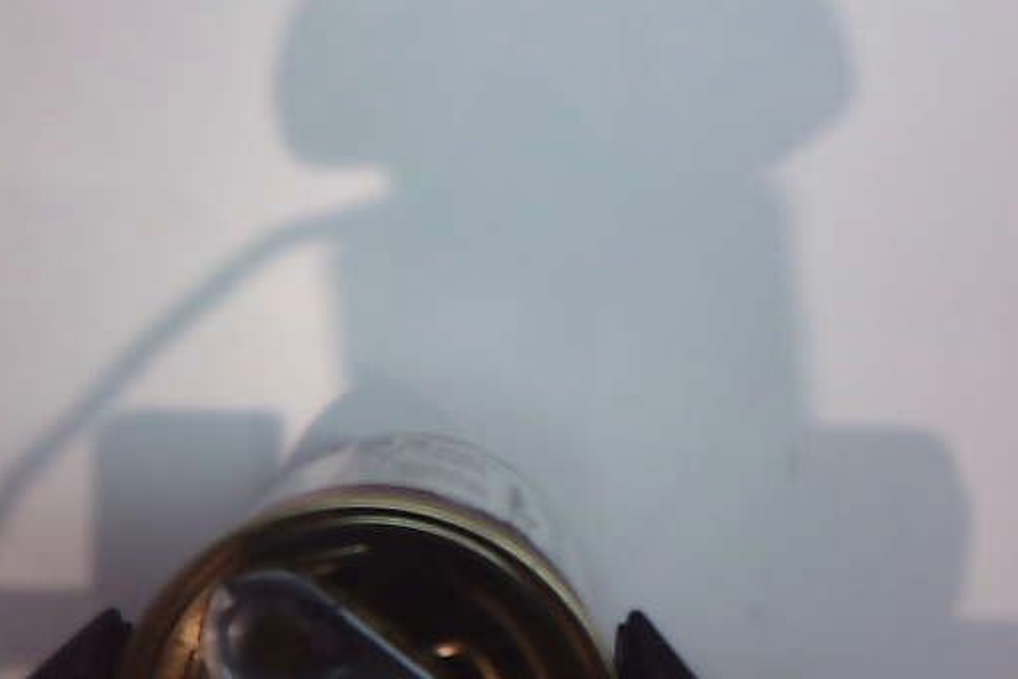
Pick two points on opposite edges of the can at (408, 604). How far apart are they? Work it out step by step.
Actual size ≈ 4.3 cm
Edge pixels: (151, 604), (581, 604)
Size in pixels = 581 - 151 = 430 px
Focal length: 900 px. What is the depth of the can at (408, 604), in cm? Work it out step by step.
Depth = focal length · actual size / size in pixels = 900 · 4.3 / 430 = 9.0 cm
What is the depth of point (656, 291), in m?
0.128
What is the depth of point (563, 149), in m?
0.126
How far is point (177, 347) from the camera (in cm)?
13.3
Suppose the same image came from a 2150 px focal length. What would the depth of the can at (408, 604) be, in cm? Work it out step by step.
Depth = focal length · actual size / size in pixels = 2150 · 4.3 / 430 = 21.5 cm
